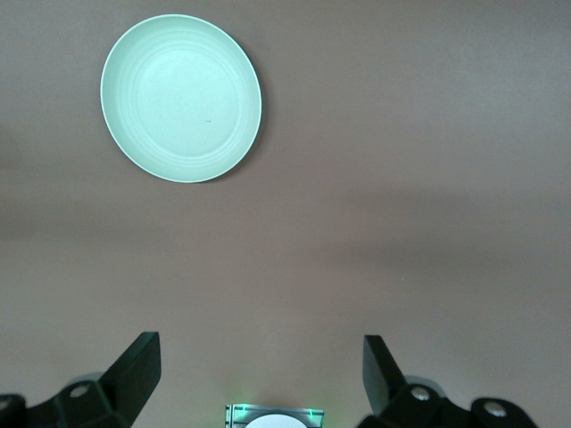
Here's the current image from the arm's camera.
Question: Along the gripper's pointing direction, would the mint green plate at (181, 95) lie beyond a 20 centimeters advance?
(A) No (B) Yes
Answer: B

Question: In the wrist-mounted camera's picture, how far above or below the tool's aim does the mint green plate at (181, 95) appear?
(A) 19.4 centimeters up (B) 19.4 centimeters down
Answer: A

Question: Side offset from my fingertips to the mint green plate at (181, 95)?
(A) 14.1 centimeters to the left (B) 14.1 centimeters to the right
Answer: A

